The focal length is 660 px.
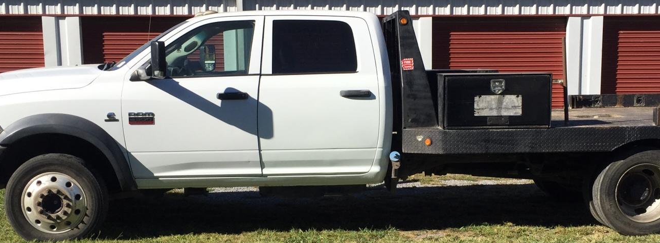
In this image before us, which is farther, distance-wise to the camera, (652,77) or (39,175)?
(652,77)

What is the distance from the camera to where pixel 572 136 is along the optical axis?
17.1 ft

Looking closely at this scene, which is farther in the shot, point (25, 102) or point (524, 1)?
point (524, 1)

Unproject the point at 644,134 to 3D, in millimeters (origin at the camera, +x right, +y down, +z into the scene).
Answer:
(2544, 101, 5269)

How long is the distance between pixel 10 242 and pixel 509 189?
17.3 feet

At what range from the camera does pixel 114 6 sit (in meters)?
12.9

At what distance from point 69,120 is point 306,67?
1.83 meters

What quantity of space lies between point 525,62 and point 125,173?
10044 mm

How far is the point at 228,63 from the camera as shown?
5279mm

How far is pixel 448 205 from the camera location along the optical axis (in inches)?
269

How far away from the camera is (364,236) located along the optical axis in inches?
215

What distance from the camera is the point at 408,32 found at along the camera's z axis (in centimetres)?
529

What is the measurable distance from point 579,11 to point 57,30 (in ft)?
33.5

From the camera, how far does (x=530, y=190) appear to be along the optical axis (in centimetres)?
772

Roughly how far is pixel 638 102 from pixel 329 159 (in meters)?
3.97

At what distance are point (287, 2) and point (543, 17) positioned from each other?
5.11 metres

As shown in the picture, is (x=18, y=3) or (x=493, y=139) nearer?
(x=493, y=139)

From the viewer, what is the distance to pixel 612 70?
13446 mm

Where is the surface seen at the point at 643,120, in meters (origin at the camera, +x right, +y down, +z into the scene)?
(2.80, -0.01, 5.81)

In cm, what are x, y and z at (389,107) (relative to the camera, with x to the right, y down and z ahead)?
(47, -11, 522)

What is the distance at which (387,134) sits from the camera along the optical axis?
5.28 metres
